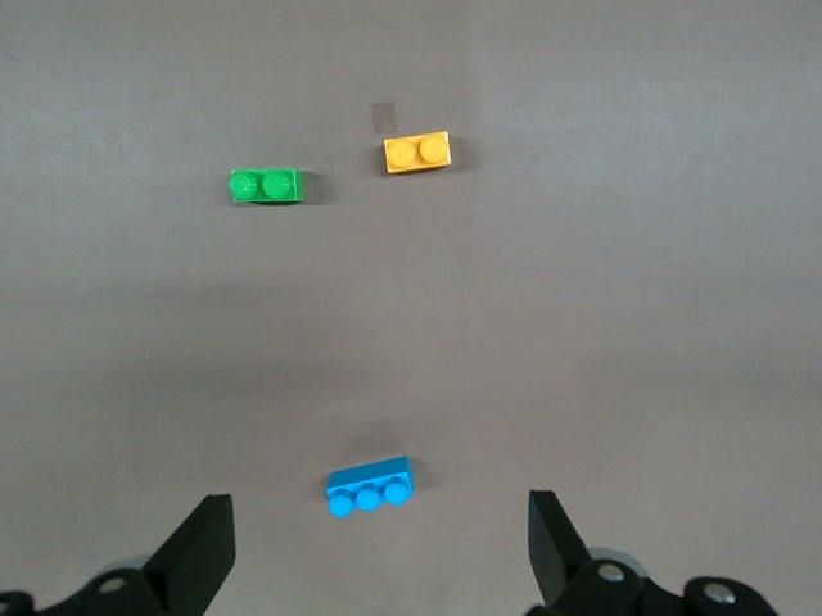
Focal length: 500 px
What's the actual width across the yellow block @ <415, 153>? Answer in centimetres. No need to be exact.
3 centimetres or so.
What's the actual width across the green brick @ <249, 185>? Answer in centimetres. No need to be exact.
3 centimetres or so.
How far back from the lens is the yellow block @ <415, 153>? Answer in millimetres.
Roughly 486 millimetres from the viewpoint.
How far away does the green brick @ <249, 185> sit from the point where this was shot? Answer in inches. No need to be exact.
It's roughly 19 inches from the lens.
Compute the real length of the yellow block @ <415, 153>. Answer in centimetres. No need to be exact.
Around 6 centimetres, longest side.
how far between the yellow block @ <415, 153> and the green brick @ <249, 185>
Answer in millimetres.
Around 162 millimetres, point to point.
